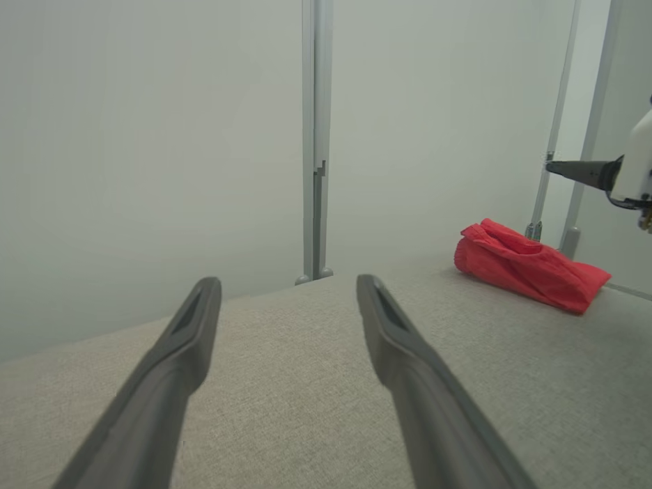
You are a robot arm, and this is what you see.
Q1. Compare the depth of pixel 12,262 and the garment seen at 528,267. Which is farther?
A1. pixel 12,262

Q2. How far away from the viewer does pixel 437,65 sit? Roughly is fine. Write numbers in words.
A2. eighty-eight centimetres

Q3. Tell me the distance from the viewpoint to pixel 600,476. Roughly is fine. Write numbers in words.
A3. nineteen centimetres

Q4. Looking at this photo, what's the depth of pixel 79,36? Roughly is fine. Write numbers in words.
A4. forty-six centimetres

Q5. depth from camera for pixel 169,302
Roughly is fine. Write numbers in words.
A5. sixty-three centimetres

